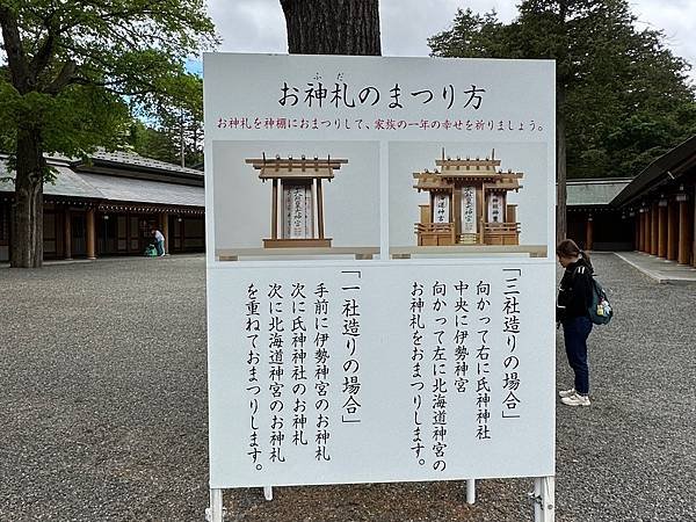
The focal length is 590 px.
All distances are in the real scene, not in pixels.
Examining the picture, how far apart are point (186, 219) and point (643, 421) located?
25285 mm

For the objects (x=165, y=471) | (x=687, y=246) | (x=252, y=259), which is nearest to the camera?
(x=252, y=259)

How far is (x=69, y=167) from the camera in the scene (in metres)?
22.7

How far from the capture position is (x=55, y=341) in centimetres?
642

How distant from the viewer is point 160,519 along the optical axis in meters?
2.51

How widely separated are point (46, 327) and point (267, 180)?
20.1ft

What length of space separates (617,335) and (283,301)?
5.47 meters

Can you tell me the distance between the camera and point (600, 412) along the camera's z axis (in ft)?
12.8

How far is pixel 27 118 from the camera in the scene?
585 inches

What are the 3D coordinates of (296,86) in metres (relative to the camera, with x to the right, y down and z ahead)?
(-0.19, -0.66, 2.23)

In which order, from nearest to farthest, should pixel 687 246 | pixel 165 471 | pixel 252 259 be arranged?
pixel 252 259 → pixel 165 471 → pixel 687 246

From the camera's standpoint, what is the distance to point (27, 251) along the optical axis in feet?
53.2

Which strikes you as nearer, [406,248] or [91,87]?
[406,248]

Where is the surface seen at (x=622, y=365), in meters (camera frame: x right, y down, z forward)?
(2.42, 0.93, 5.23)

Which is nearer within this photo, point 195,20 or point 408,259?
point 408,259

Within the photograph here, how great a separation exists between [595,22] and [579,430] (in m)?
20.7

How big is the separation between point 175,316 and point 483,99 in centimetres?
672

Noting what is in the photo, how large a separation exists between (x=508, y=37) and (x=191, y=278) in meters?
14.4

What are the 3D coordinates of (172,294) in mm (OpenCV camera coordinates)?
(-3185, 599, 10742)

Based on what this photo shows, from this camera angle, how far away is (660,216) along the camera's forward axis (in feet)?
61.7

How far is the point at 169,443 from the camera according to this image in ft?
11.2

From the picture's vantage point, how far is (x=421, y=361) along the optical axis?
7.64ft
